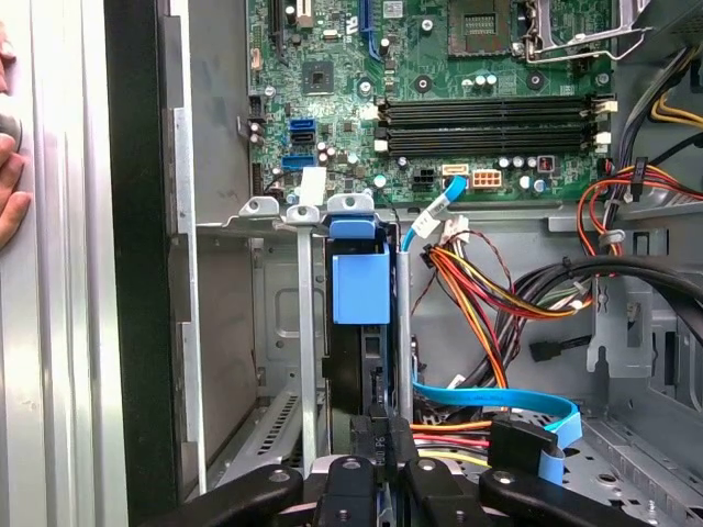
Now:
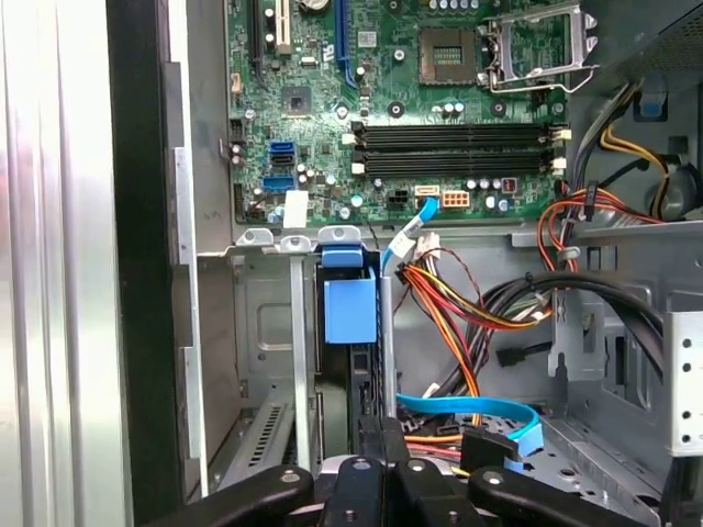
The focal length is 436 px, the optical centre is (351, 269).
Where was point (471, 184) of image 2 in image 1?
[504, 163]
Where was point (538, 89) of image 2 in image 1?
[580, 57]
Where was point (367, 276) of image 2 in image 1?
[381, 250]
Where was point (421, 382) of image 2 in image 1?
[446, 375]
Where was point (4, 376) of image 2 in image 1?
[30, 356]
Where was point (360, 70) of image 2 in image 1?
[385, 42]
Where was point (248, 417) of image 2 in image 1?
[265, 406]
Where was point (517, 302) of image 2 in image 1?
[553, 290]
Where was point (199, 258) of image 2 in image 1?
[200, 228]
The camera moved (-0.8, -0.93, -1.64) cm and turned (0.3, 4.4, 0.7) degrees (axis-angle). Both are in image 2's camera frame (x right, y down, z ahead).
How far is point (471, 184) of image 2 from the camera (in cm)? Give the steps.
In image 1: (504, 163)
Lens distortion: small
Without the rotation = (504, 163) rotated by (-0.3, -4.4, -0.7) degrees = (466, 166)
Disparity in y = 166 - 184 = -18 px
Pixels from centre = 166 - 269 = -103 px
Depth = (focal length · move down - pixels from centre · move ahead) / disparity = (436 · (-0.93) - (-103) · (-1.64)) / (-18) = (-405.48 - 168.92) / (-18) = -574.4 / (-18) = 31.9 cm
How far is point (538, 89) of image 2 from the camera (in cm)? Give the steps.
In image 1: (580, 57)
Lens distortion: small
Without the rotation = (580, 57) rotated by (-0.3, -4.4, -0.7) degrees = (536, 65)
Disparity in y = 65 - 89 = -24 px
Pixels from centre = 65 - 269 = -204 px
Depth = (focal length · move down - pixels from centre · move ahead) / disparity = (436 · (-0.93) - (-204) · (-1.64)) / (-24) = (-405.48 - 334.56) / (-24) = -740.04 / (-24) = 30.8 cm
